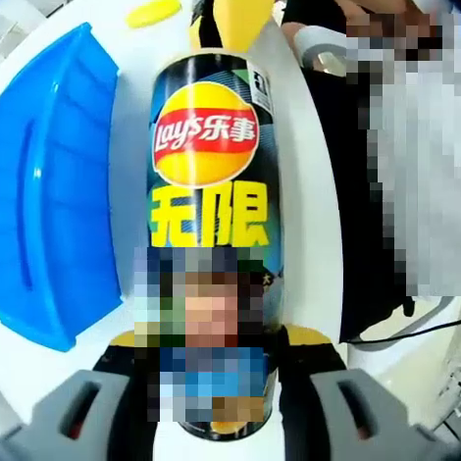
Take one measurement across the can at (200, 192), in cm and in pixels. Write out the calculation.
Physical size ≈ 5.2 cm
Edges: (148, 195), (278, 189)
Apparent size = √((278 - 148)² + (195 - 189)²) = 130 px
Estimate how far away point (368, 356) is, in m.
0.21
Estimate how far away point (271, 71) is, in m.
0.13
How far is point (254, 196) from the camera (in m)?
0.07
